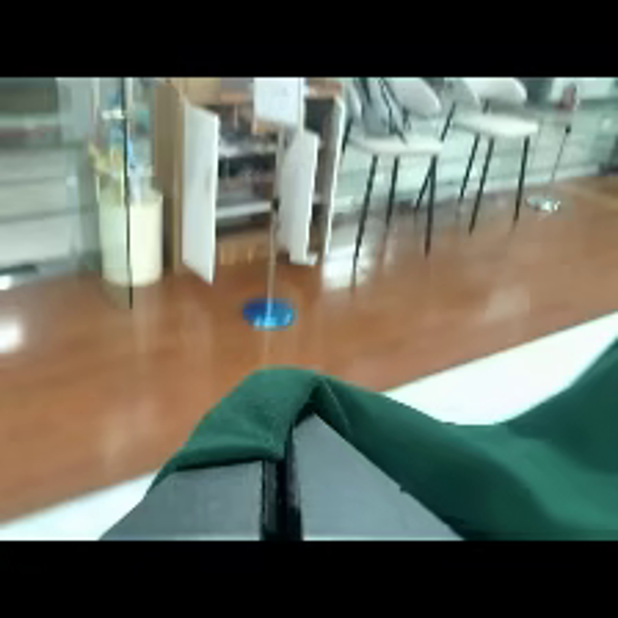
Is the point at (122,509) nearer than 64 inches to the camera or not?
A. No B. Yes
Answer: B
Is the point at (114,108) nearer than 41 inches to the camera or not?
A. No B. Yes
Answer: A
